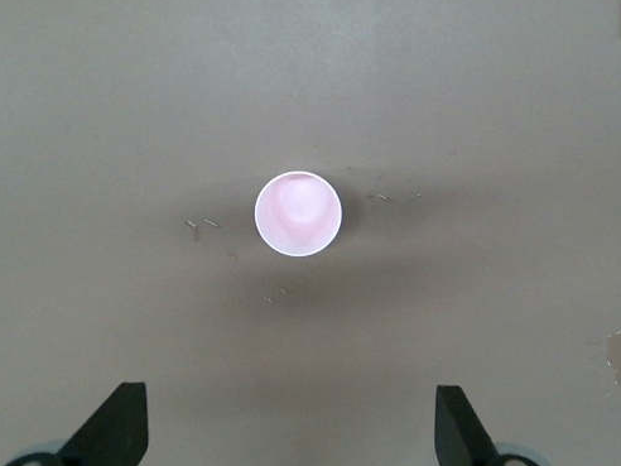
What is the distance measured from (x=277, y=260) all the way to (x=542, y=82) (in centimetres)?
32.5

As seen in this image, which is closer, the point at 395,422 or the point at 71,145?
the point at 71,145

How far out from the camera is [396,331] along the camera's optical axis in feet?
1.78

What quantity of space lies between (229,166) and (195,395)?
0.27 metres

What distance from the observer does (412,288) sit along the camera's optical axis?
1.740 feet

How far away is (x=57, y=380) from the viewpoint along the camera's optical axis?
22.57 inches

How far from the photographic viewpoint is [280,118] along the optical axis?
48.9cm

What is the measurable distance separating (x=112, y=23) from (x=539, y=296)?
0.52 m

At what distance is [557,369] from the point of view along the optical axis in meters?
0.55

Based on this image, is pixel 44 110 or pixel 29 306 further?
pixel 29 306

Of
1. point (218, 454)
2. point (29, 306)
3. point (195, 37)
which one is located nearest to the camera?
point (195, 37)

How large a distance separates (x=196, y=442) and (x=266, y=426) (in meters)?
0.09

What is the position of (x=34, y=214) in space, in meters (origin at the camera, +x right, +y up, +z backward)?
(-0.292, 0.020, -0.523)

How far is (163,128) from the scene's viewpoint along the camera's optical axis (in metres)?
0.49

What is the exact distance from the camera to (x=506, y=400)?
56.1 centimetres

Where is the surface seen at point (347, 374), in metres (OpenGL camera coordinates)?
(0.042, -0.159, -0.559)

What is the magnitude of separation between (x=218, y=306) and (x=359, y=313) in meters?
0.15

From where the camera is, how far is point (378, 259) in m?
0.52

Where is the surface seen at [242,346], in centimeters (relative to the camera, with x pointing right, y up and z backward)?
(-7.5, -12.6, -55.5)

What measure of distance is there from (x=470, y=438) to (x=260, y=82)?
42.2 centimetres

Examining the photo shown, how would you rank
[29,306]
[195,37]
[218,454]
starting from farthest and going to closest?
[218,454] → [29,306] → [195,37]

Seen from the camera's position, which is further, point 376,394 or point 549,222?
point 376,394

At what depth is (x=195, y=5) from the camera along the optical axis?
1.521 ft
